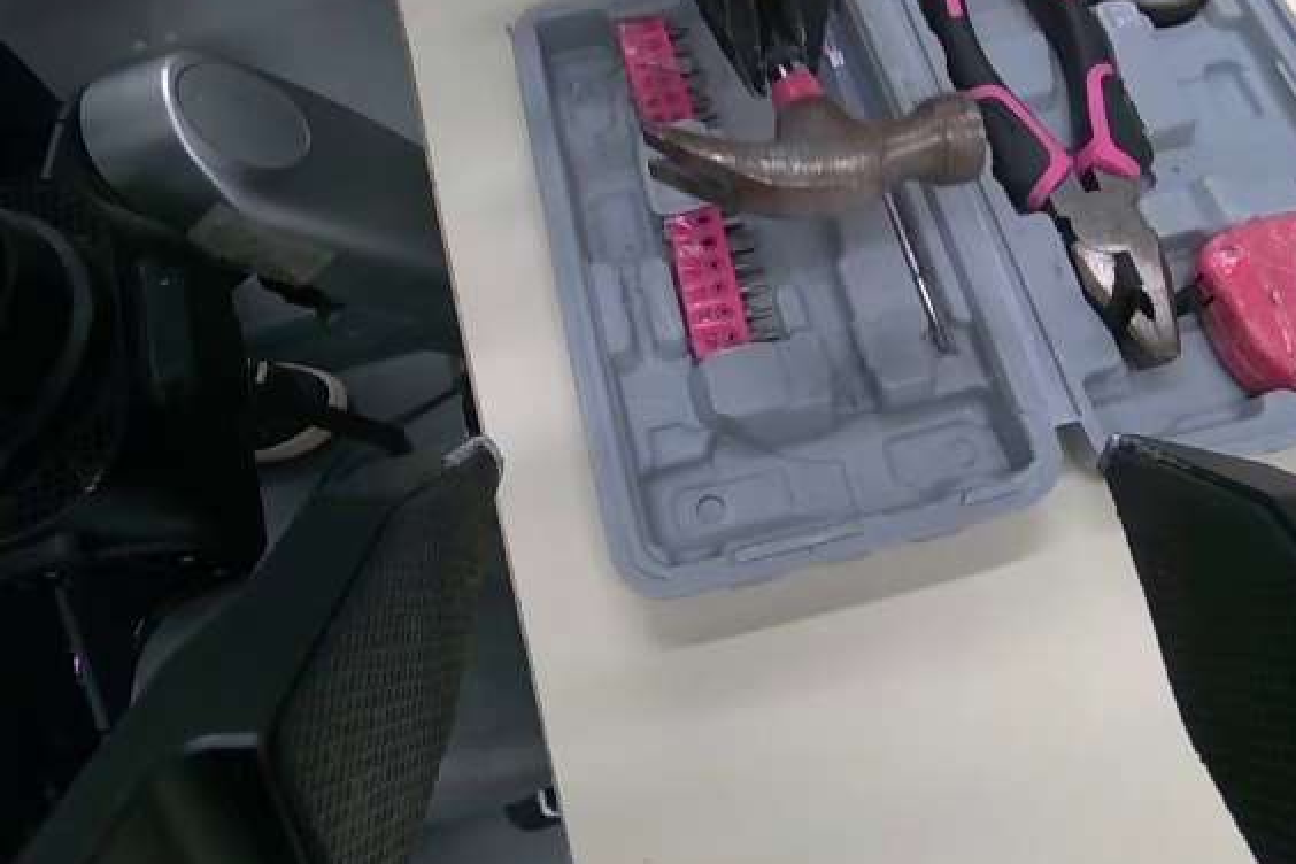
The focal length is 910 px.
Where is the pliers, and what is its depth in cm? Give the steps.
Position in the image: (1090, 191)
Edge pixels: (1000, 183), (1141, 121)
Apparent size = sqrt((1141 - 1000)^2 + (183 - 121)^2) = 154 px
Actual size: about 4.9 cm
Depth = focal length * actual size / apparent size = 910 * 4.9 / 154 = 29.0 cm
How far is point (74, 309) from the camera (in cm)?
27.4
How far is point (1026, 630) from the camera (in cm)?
23.1
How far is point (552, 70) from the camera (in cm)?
30.0
